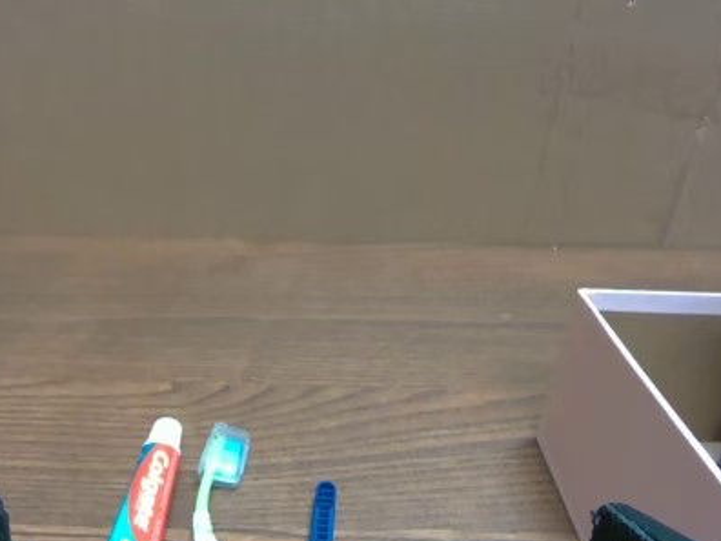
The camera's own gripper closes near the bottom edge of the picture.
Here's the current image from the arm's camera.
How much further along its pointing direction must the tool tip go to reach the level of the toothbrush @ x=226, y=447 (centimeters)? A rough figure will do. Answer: 19 centimeters.
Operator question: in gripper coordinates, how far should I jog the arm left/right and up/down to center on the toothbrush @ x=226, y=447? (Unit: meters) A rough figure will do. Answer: Left: 0.04 meters, down: 0.14 meters.
